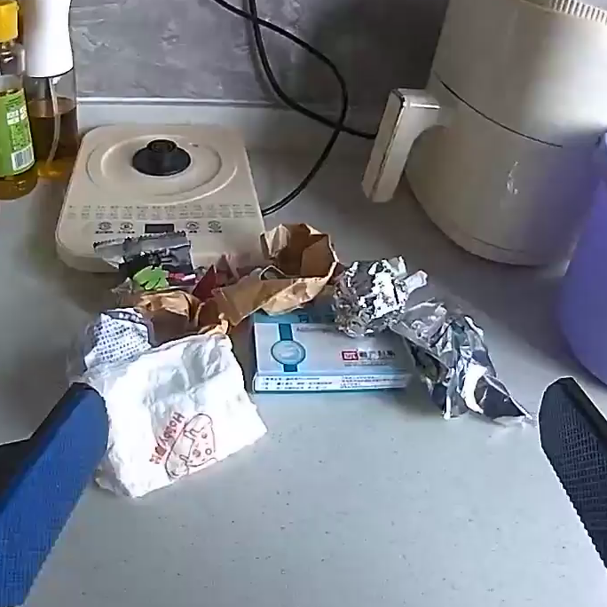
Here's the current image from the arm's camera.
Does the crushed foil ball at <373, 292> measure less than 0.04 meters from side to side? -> No.
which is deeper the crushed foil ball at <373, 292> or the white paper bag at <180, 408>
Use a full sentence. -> Depth comparison of the crushed foil ball at <373, 292> and the white paper bag at <180, 408>: the farther is the crushed foil ball.
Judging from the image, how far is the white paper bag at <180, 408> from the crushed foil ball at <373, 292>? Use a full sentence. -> The white paper bag at <180, 408> and the crushed foil ball at <373, 292> are 0.142 meters apart.
